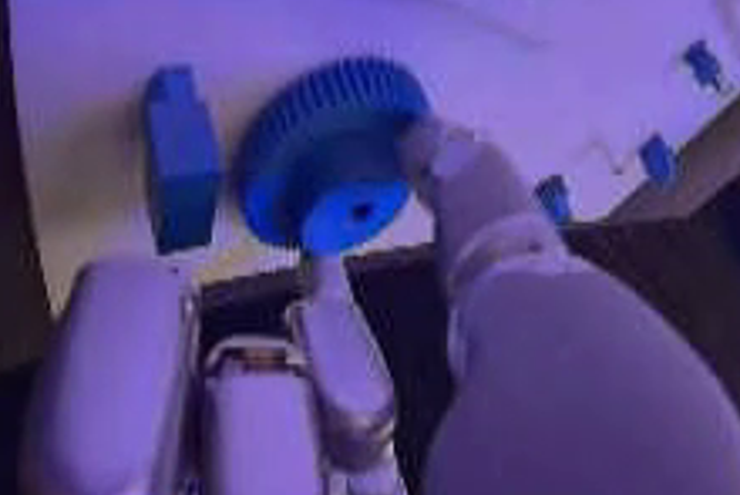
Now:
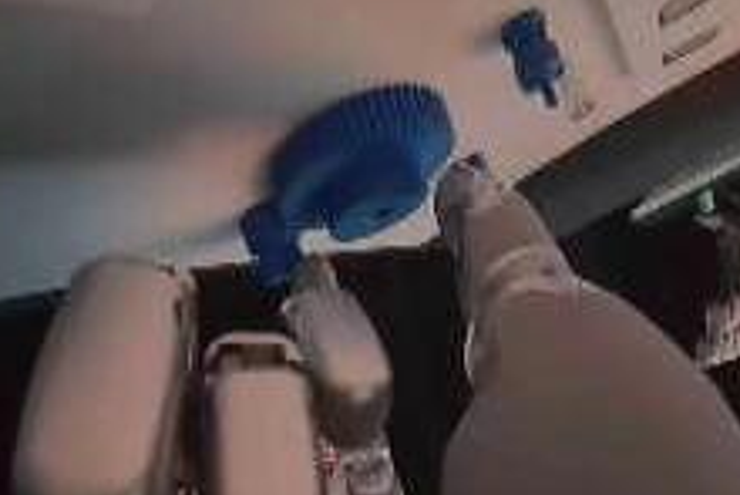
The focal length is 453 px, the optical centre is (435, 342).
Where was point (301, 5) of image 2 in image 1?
[613, 55]
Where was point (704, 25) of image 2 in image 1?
out of view
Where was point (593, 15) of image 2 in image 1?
[730, 32]
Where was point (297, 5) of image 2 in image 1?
[613, 55]
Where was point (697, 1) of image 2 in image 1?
out of view
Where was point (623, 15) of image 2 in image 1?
out of view
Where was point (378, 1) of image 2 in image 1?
[641, 50]
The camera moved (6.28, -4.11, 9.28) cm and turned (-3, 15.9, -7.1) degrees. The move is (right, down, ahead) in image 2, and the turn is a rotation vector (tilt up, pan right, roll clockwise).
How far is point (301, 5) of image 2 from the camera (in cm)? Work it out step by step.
Same point in image 1: (613, 55)
Lens distortion: too large to triangulate
Depth ≈ 7.7 cm
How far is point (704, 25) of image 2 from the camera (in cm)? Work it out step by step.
Same point in image 1: out of view, so can't triangulate
Depth ≈ 13.1 cm
